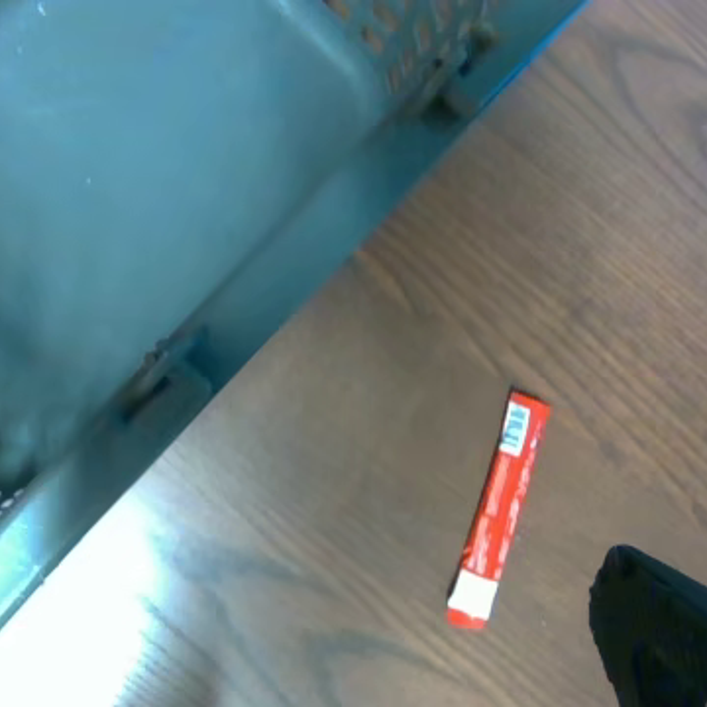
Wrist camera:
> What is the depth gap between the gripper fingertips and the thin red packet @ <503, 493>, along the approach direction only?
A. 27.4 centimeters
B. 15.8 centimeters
A. 27.4 centimeters
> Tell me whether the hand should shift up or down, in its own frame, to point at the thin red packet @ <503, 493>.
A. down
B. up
A. down
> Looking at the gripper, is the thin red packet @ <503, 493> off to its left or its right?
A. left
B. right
B. right
